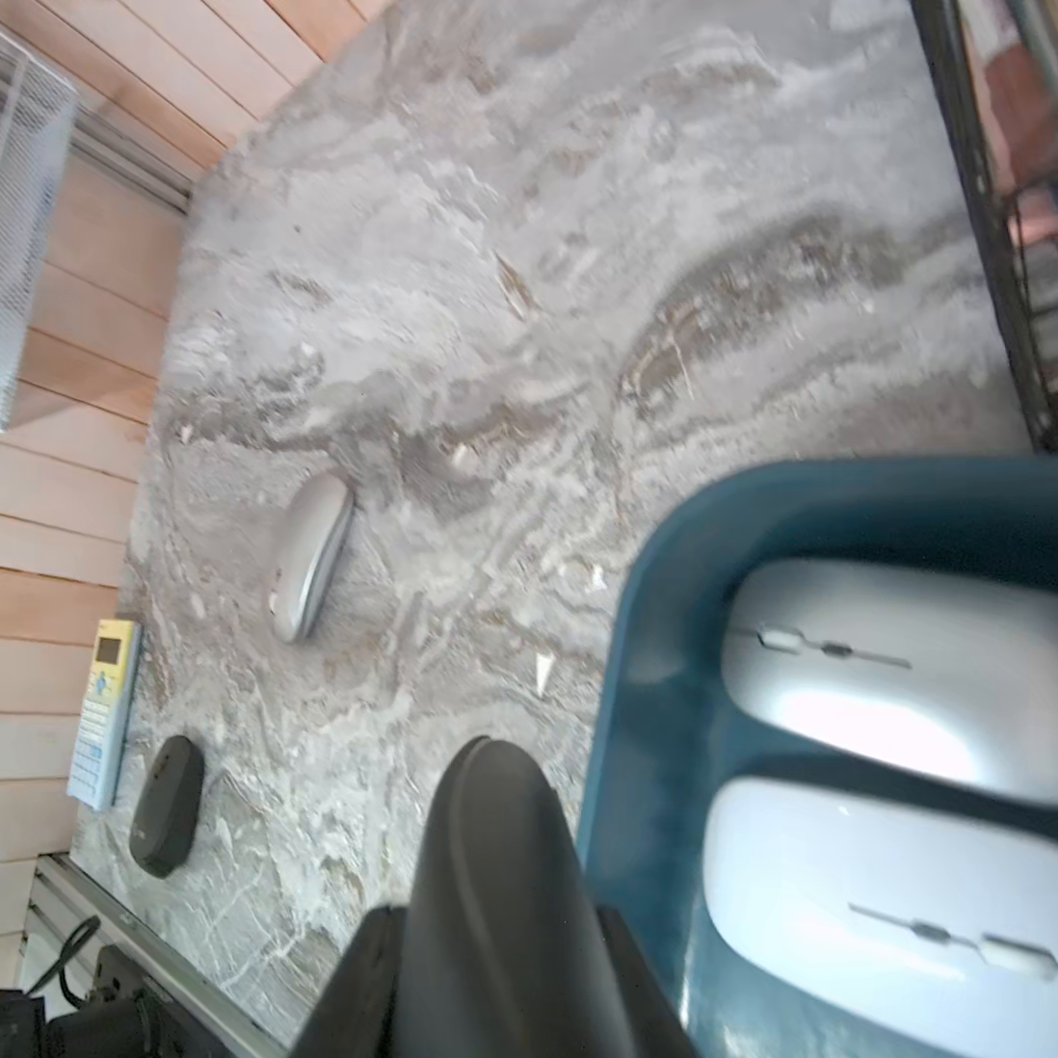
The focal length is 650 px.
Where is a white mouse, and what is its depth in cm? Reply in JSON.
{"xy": [936, 921], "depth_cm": 17.6}
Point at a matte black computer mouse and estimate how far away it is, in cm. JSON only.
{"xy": [171, 788], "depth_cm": 48.4}
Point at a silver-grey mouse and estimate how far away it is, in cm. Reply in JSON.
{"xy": [981, 684], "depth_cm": 18.1}
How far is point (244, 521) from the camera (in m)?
0.521
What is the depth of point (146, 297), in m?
0.759
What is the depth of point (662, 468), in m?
0.286
